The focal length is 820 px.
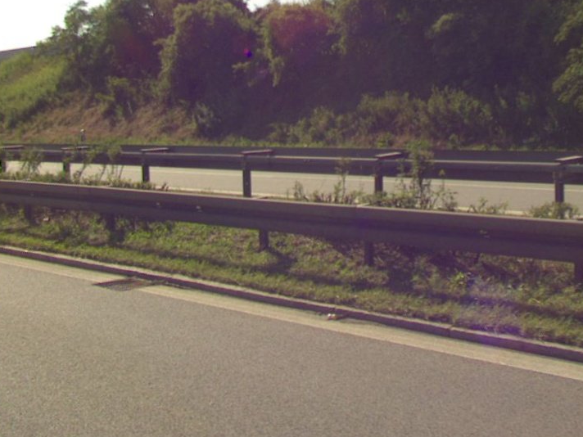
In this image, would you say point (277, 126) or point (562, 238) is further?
point (277, 126)

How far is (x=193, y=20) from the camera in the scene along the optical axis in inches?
1410

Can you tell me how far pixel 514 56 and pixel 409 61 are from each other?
4.73 m

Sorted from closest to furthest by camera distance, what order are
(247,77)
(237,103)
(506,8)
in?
(506,8)
(237,103)
(247,77)

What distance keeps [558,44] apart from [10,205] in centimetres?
1858

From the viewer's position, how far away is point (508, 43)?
2605 centimetres

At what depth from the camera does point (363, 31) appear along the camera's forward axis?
31112mm

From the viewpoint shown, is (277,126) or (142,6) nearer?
(277,126)

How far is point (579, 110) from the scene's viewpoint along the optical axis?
75.8ft

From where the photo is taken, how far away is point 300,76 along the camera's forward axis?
3292 cm

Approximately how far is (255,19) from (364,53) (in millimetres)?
11971

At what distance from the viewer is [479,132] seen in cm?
2540

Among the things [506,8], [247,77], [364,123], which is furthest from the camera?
[247,77]

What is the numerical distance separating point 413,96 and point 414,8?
10.3ft

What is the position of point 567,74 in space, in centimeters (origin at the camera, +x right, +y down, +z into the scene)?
(766, -388, 2232)

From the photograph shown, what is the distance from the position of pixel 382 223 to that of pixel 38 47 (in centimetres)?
4539

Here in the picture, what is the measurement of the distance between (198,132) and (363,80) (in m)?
7.51

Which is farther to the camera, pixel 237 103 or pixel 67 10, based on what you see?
pixel 67 10

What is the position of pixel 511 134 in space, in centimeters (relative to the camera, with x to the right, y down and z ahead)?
(661, -247, 2446)

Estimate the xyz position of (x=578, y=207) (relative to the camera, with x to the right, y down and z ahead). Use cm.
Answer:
(348, -14, 995)

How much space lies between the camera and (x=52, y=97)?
4694 centimetres

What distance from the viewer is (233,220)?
26.7ft

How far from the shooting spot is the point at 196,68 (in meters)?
38.2
